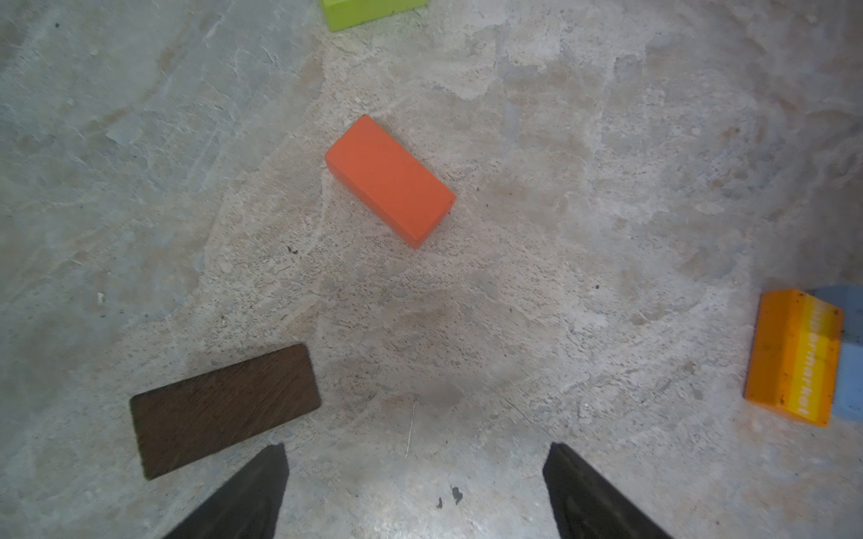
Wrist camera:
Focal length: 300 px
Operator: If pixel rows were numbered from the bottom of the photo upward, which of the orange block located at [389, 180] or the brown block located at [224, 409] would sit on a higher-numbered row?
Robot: The orange block
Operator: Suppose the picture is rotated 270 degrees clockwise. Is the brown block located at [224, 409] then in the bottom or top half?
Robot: Bottom
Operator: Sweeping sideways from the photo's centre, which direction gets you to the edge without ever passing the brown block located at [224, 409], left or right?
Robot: Right
